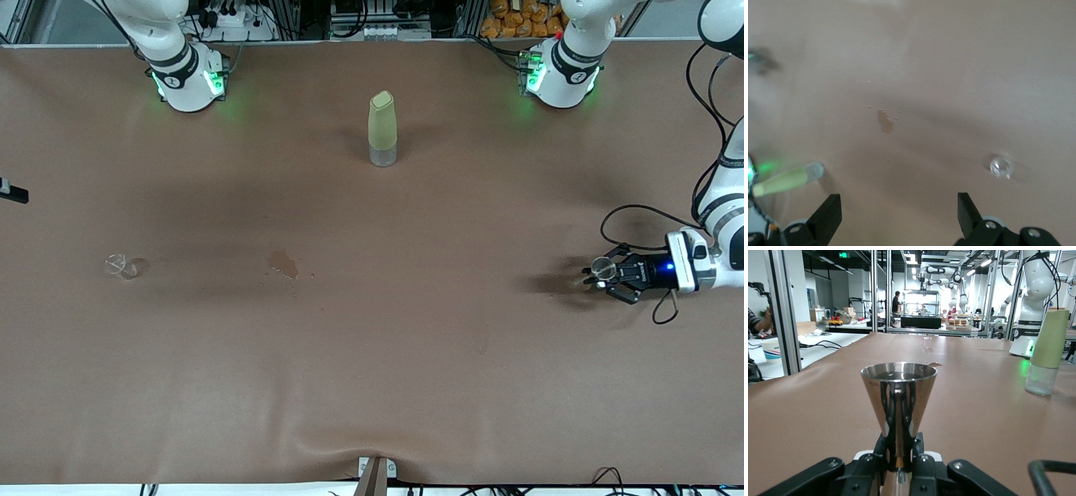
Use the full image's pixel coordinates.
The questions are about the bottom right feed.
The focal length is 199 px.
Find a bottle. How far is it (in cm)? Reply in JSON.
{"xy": [1048, 352], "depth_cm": 54.2}
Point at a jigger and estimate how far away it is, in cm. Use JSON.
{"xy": [898, 402], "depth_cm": 10.4}
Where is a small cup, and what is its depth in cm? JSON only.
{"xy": [927, 343], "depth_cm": 128.6}
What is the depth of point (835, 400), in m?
0.49
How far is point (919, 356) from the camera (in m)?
0.99
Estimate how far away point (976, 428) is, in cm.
40.5
